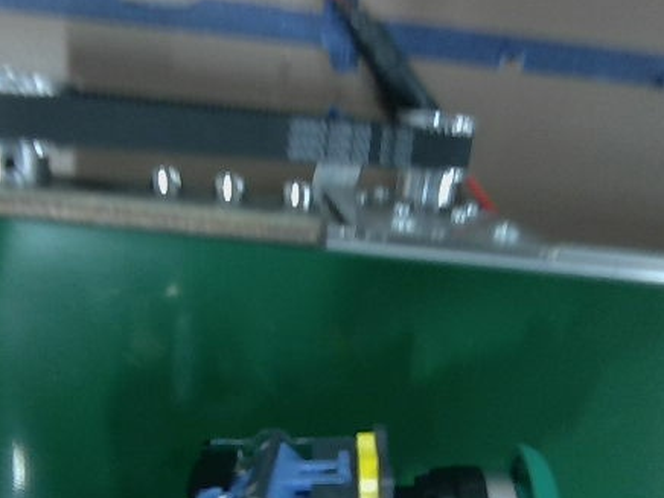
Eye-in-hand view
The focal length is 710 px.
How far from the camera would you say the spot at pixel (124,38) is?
Somewhere near 20.2 cm.

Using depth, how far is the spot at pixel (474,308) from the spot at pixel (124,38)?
Close to 12.4 cm.

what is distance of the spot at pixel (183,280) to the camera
It's about 15.0 cm away.

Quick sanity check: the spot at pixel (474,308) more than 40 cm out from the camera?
no

